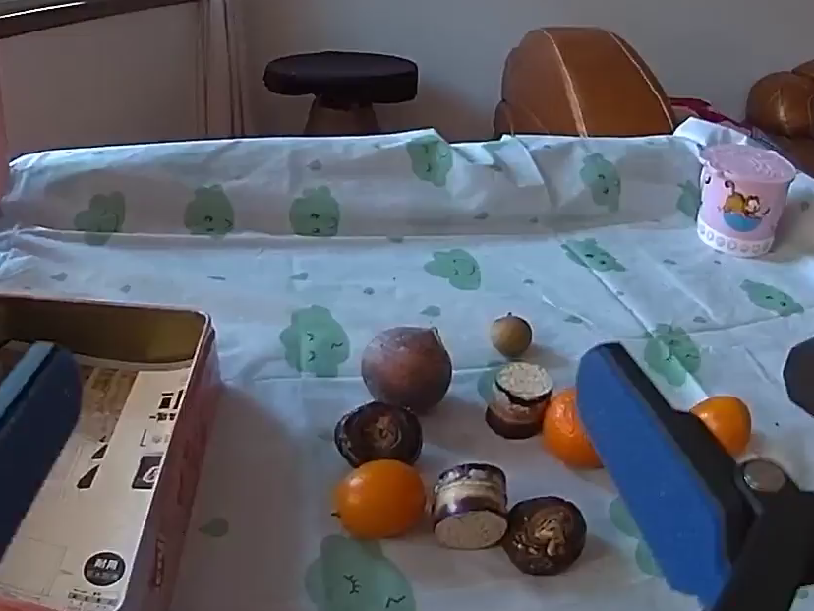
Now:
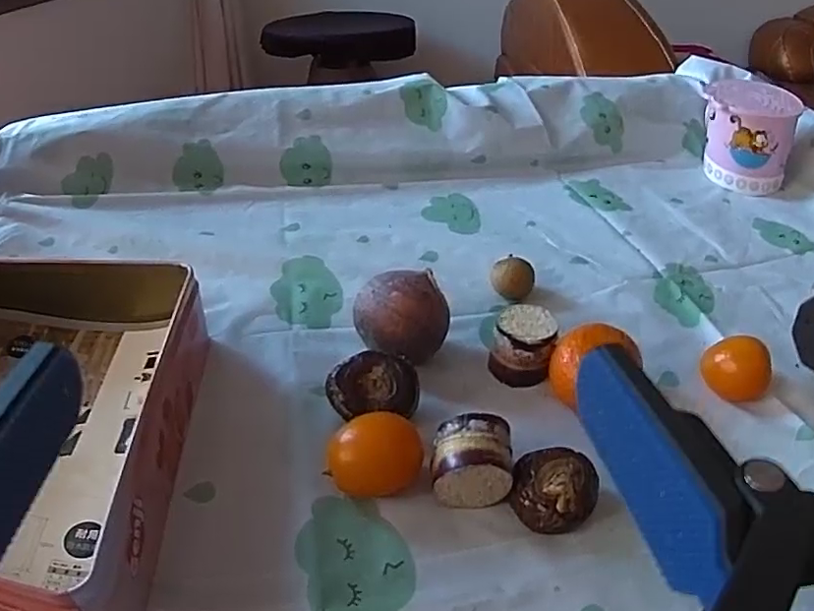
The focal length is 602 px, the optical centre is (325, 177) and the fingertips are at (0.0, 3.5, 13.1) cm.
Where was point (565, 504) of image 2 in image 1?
[555, 547]
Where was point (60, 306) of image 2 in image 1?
[75, 342]
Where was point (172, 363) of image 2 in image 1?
[192, 407]
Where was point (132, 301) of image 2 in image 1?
[147, 342]
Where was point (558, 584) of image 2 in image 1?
out of view
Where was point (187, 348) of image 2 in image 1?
[203, 392]
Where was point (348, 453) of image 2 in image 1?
[356, 496]
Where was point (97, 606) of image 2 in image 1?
out of view
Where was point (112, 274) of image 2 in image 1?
[129, 316]
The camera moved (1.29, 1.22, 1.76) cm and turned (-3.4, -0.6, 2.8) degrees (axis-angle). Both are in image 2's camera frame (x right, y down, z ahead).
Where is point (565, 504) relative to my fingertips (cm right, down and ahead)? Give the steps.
Match in image 1: (555, 547)
Lens distortion: too large to triangulate
Depth ≈ 19.0 cm
Right of the camera ≈ 9.0 cm
Down from the camera ≈ 12.3 cm
Offset = (right, down, depth) - fingertips = (9.0, 12.3, 19.0) - (0.0, 3.5, 13.1) = (9.0, 8.8, 5.9) cm
Would closing now pinch that exact spot? no
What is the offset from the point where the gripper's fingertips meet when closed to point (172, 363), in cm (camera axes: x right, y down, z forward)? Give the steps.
Match in image 1: (192, 407)
Lens distortion: large, but it has little effect on this depth
Corrected for the turn = (192, 407) rotated by (3.4, 0.6, -2.8) degrees = (212, 372)
Parallax in x = 212 - 172 = 40 px
Pixels from centre = 212 - 325 = -113 px
Depth = (focal length * move right - pixels from centre * move ahead) / parallax = (602 * 1.29 - (-113) * 1.76) / 40 = (776.58 - (-198.88)) / 40 = 975.46 / 40 = 24.4 cm
Right of the camera ≈ -6.6 cm
Down from the camera ≈ 8.0 cm
Offset = (right, down, depth) - fingertips = (-6.6, 8.0, 24.4) - (0.0, 3.5, 13.1) = (-6.6, 4.5, 11.3) cm
Would closing now pinch that exact spot? no
